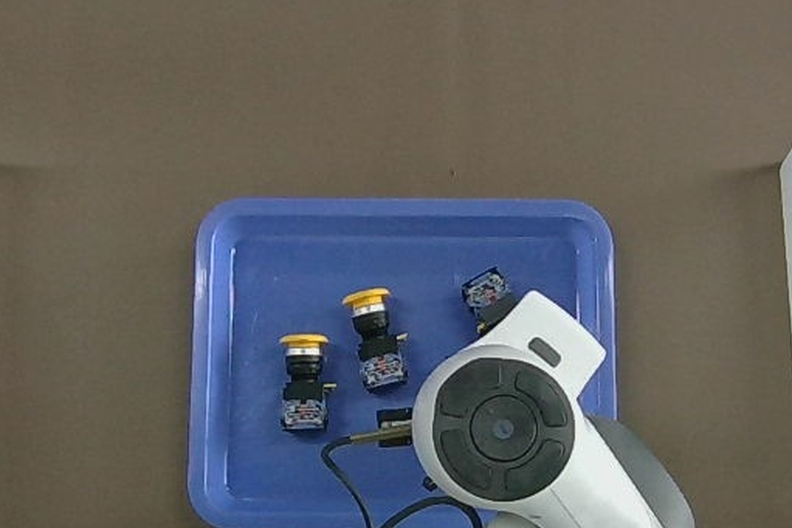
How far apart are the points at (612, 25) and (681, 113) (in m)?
0.10
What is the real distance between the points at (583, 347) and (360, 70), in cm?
38.9
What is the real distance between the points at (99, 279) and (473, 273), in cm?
31.3
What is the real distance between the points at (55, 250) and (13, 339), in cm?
8.2
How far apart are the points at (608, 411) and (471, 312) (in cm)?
13.7
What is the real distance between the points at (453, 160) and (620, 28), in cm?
19.2
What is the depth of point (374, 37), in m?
0.92
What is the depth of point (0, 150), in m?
0.90
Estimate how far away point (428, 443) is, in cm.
52.6
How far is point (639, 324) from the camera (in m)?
0.89
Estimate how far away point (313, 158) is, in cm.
90.2
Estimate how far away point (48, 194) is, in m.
0.89
